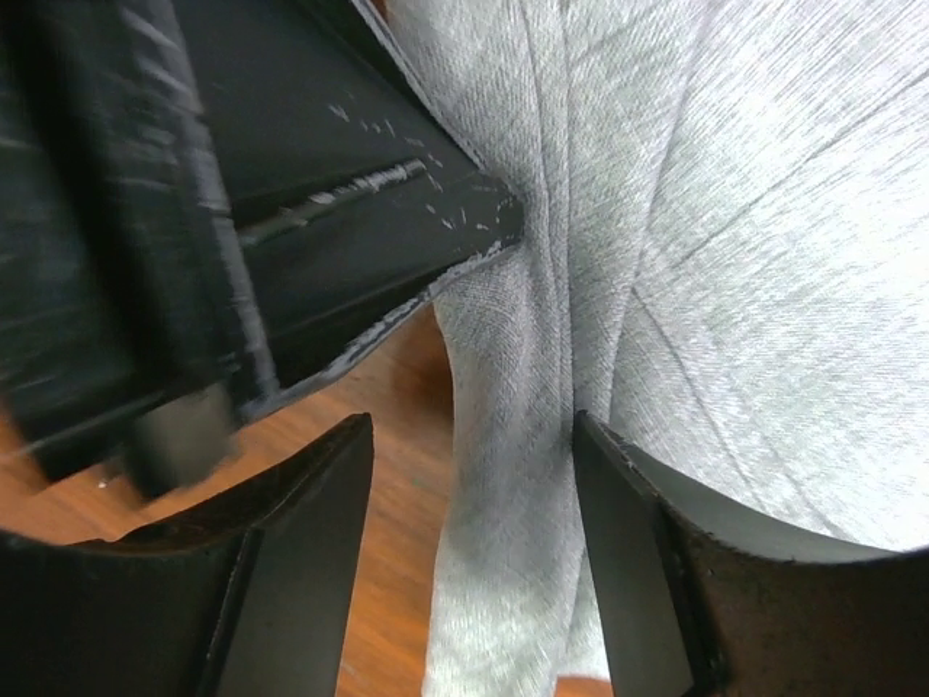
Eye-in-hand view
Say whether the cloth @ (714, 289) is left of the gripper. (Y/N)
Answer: N
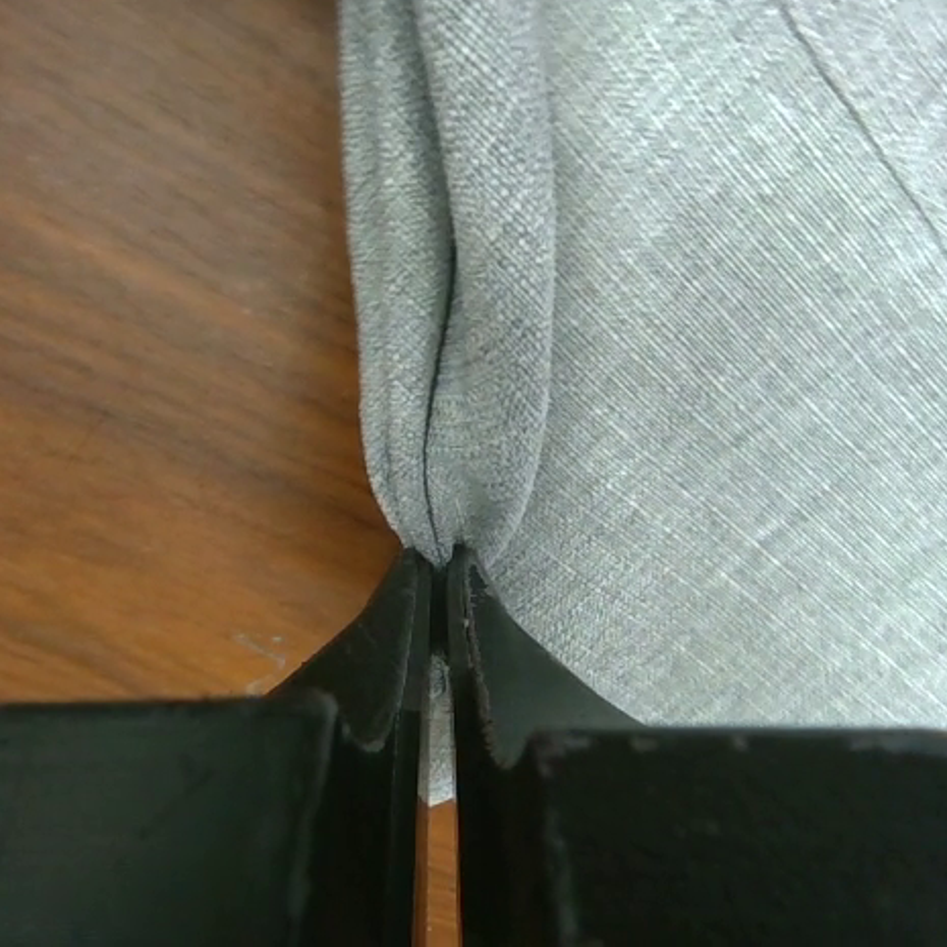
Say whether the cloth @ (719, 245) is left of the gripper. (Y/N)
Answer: N
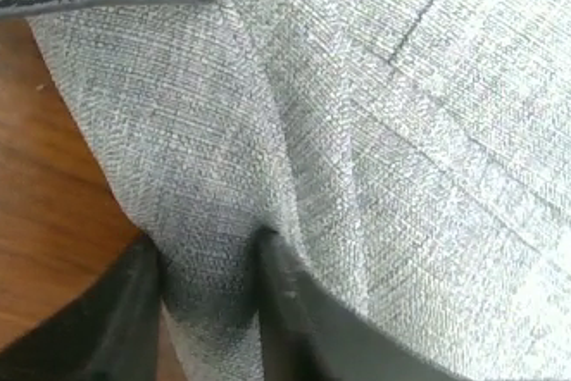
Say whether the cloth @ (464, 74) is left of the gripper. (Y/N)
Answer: N
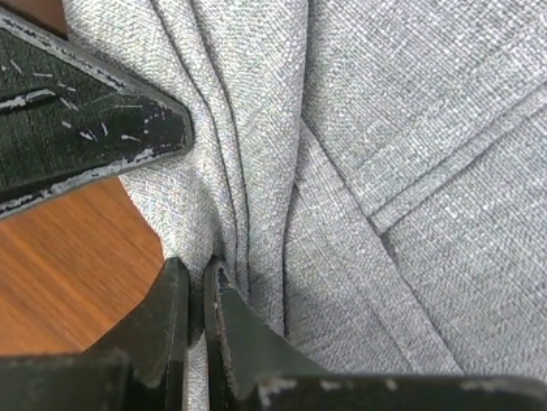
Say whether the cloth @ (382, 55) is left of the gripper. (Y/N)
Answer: N
